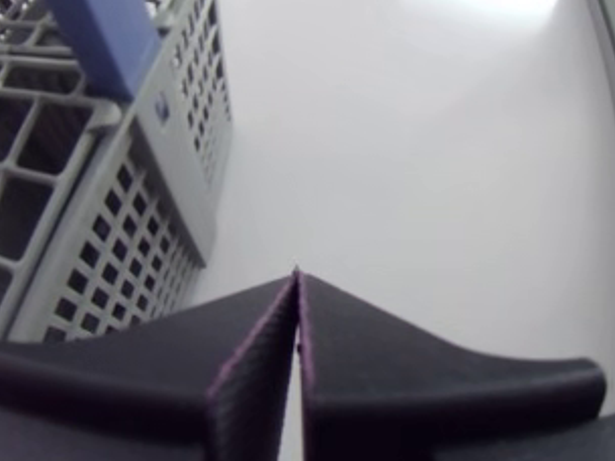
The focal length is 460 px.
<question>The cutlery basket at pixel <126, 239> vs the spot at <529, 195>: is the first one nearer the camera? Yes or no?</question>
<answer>Yes</answer>
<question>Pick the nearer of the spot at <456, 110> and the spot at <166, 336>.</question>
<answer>spot at <166, 336></answer>
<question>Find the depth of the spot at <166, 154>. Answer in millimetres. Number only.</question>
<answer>132</answer>
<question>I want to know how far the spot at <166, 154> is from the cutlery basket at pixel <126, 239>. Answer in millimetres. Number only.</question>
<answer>28</answer>
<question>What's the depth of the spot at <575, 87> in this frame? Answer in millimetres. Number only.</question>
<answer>255</answer>
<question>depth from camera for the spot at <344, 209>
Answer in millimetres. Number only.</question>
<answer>218</answer>
